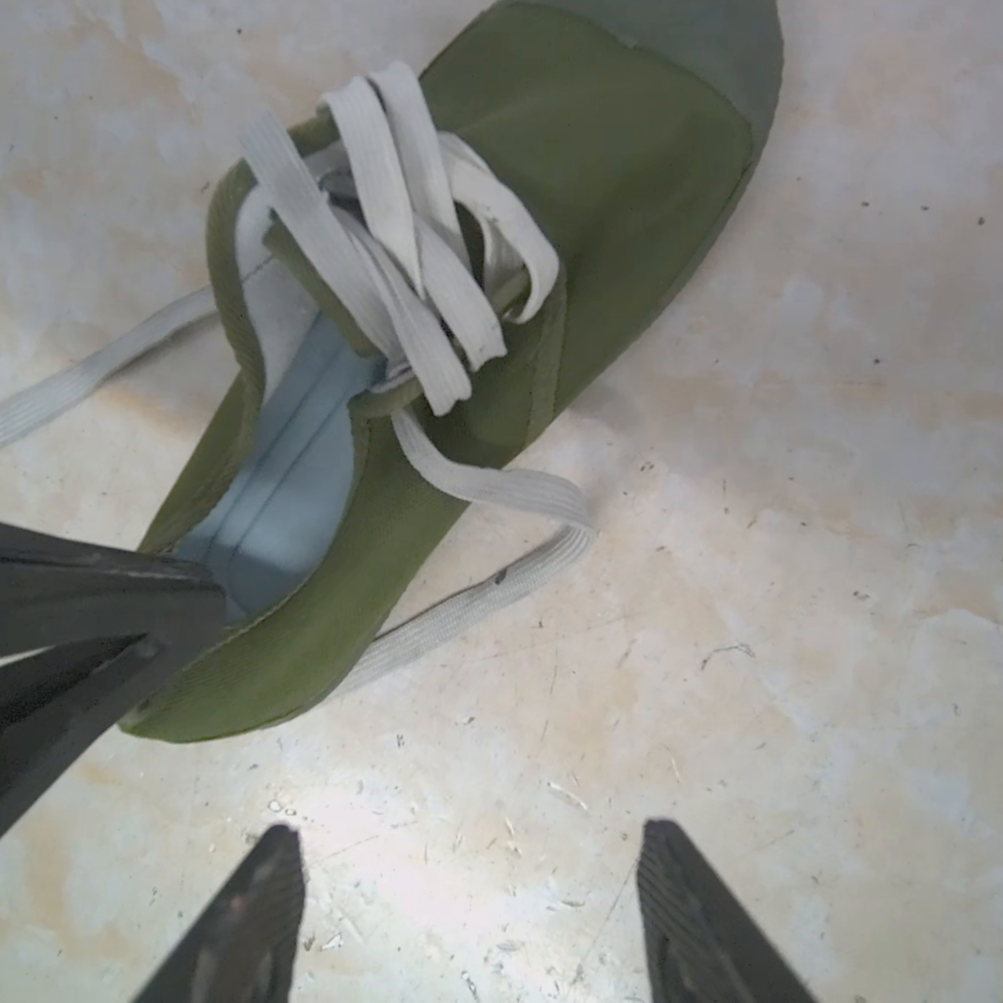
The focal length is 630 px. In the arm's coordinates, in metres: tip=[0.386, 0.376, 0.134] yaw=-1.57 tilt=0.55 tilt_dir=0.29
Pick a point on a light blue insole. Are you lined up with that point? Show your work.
Light blue insole: pixel (282, 484)
Going straight down, the gripper lands at: (539, 654)
Error right in the image ~ -0.058 m
Error up in the image ~ 0.050 m
Image right, in the arm's axes = (cos(yaw), sin(yaw)) = (cos(-1.57), sin(-1.57)) = (0.001, -1.000)
Image up, in the arm's axes = (-sin(yaw), cos(yaw)) = (1.000, 0.001)
Move = error right * image right + error up * image up = -0.058 * (0.001, -1.000) + 0.050 * (1.000, 0.001) = (0.050, 0.058) m
New position = tip + move = (0.386, 0.376) + (0.050, 0.058) = (0.436, 0.434) m
Distance to move = sqrt(0.050**2 + 0.058**2) = 0.077 m
Lined up (within 0.02 m)? 0.077 >= 0.02, so no
